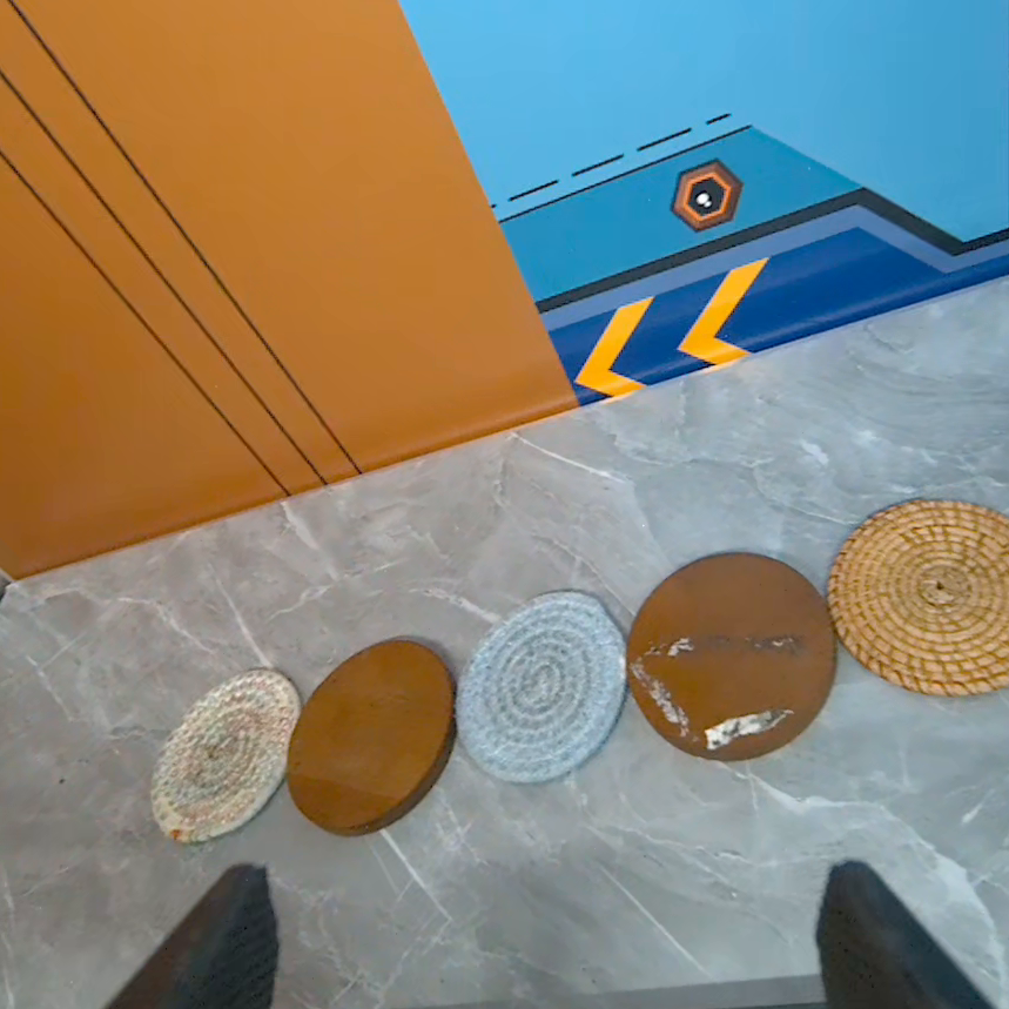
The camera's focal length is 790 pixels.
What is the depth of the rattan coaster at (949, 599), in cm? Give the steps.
Real size ≈ 10.2 cm
Edge pixels: (947, 500), (947, 695)
Size in pixels = 695 - 500 = 195 px
Depth = focal length · real size / size in pixels = 790 · 10.2 / 195 = 41.3 cm
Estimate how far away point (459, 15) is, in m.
0.448
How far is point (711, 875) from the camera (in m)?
0.356
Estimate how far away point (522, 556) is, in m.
0.525
